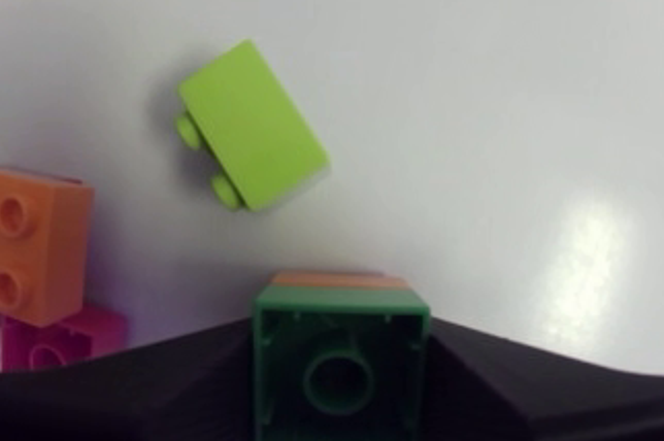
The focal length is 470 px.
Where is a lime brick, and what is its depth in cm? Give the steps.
Position in the image: (250, 124)
Edge pixels: (211, 154), (291, 101)
Apparent size = √((291 - 211)² + (154 - 101)²) = 96 px
Real size ≈ 1.9 cm
Depth = focal length · real size / apparent size = 470 · 1.9 / 96 = 9.3 cm
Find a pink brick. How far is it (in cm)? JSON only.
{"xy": [64, 338], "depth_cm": 10.4}
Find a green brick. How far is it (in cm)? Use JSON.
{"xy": [339, 371], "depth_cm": 9.1}
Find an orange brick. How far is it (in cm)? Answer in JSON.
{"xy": [19, 242], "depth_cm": 8.3}
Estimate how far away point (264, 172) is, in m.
0.091
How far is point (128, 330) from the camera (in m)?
0.121
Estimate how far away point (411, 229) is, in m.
0.123
